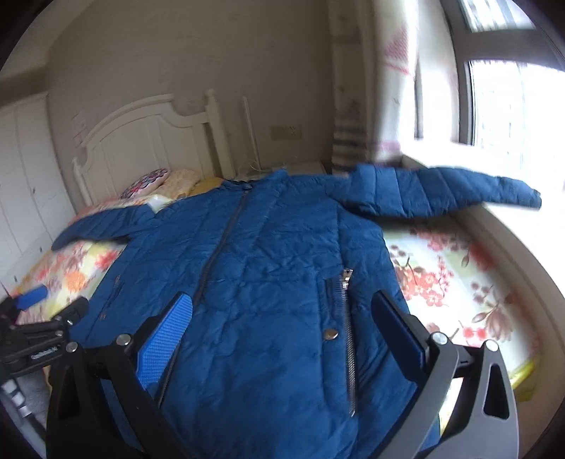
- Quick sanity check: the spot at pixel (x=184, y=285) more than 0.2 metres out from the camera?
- yes
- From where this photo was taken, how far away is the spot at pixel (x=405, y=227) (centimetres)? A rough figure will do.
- 37 centimetres or so.
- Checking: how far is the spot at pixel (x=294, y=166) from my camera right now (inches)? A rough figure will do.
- Roughly 48 inches.
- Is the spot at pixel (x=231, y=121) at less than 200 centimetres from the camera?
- yes
